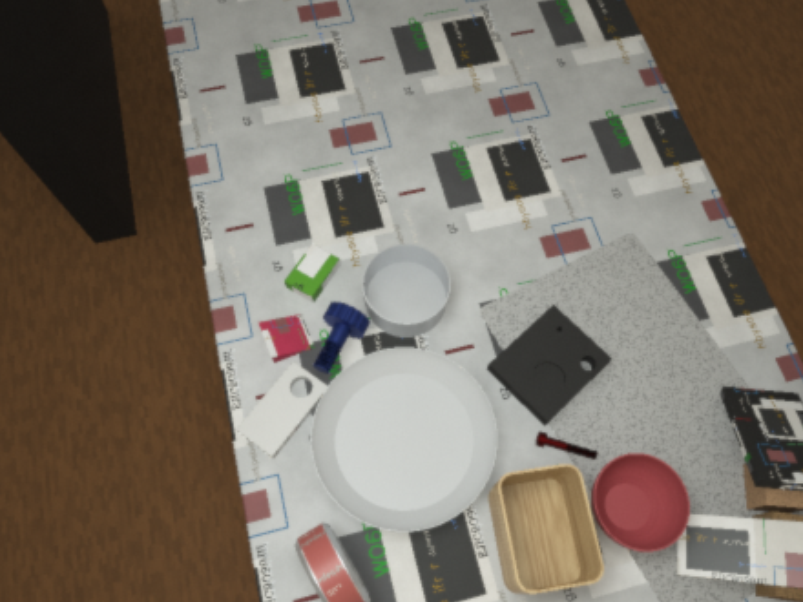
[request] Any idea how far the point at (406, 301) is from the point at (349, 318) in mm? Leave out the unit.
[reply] 80
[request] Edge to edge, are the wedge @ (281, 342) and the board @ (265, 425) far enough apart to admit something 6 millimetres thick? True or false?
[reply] true
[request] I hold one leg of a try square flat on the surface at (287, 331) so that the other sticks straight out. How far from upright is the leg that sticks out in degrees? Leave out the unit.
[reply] 23
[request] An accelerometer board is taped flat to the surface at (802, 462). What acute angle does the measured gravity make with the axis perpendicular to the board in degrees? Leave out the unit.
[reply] 28
